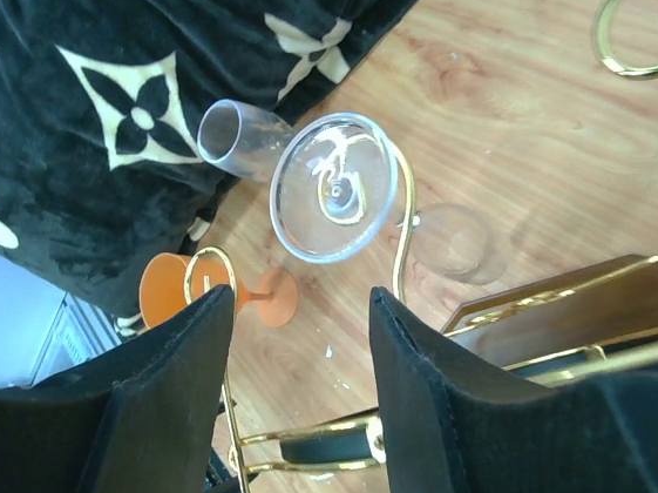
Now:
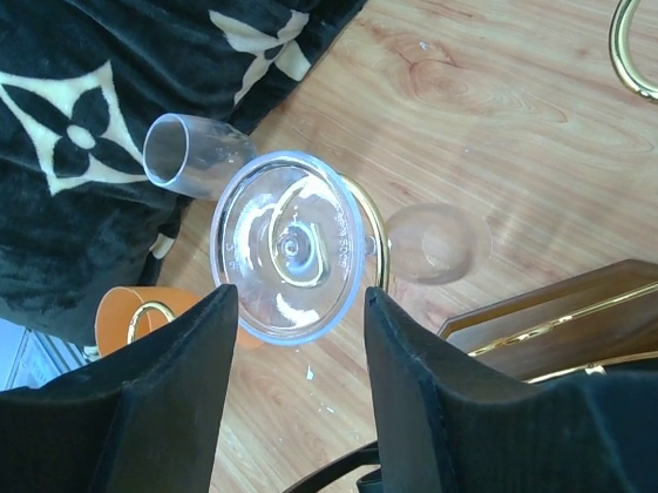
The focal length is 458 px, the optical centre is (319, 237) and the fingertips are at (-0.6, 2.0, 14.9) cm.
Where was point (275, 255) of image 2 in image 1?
[323, 199]
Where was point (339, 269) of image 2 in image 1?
[375, 208]
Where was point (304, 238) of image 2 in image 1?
[347, 184]
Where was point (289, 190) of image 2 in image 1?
[340, 146]
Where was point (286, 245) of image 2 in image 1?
[332, 190]
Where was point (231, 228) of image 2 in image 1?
[288, 178]
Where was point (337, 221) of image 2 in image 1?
[379, 169]
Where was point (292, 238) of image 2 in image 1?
[338, 184]
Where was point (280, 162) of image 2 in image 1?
[336, 122]
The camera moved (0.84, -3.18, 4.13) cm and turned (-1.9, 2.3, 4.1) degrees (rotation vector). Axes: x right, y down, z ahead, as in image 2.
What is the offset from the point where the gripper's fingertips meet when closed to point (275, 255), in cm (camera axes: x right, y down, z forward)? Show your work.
Same point in image 1: (323, 199)
Lens distortion: small
Corrected for the turn = (323, 199) rotated by (1.9, -2.3, -4.1) degrees = (301, 184)
Disparity in y = 184 − 255 = -71 px
Pixels from centre = 184 − 237 = -53 px
Depth = (focal length × move down − pixels from centre × move ahead) ÷ disparity = (458 × (-3.18) − (-53) × 4.13) ÷ (-71) = (-1456.44 − (-218.89)) ÷ (-71) = -1237.55 ÷ (-71) = 17.4 cm
Right of the camera = (x − centre x) × depth ÷ focal length = (275 − 319) × 17.4 ÷ 458 = -1.7 cm
Down from the camera = (y − centre y) × depth ÷ focal length = (255 − 237) × 17.4 ÷ 458 = 0.7 cm
From the fingertips = (right, down, depth) − fingertips = (-1.7, 0.7, 17.4) − (-0.6, 2.0, 14.9) = (-1.1, -1.3, 2.5) cm
If I closed now, would that point be between the fingertips? no
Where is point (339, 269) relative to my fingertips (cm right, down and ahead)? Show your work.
Same point in image 1: (375, 208)
Lens distortion: small
Corrected for the turn = (375, 208) rotated by (1.9, -2.3, -4.1) degrees = (354, 190)
Disparity in y = 190 − 269 = -79 px
Pixels from centre = 190 − 237 = -47 px
Depth = (focal length × move down − pixels from centre × move ahead) ÷ disparity = (458 × (-3.18) − (-47) × 4.13) ÷ (-79) = (-1456.44 − (-194.11)) ÷ (-79) = -1262.33 ÷ (-79) = 16.0 cm
Right of the camera = (x − centre x) × depth ÷ focal length = (339 − 319) × 16.0 ÷ 458 = 0.7 cm
Down from the camera = (y − centre y) × depth ÷ focal length = (269 − 237) × 16.0 ÷ 458 = 1.1 cm
From the fingertips = (right, down, depth) − fingertips = (0.7, 1.1, 16.0) − (-0.6, 2.0, 14.9) = (1.3, -0.9, 1.1) cm
If I closed now, would that point be between the fingertips? maybe
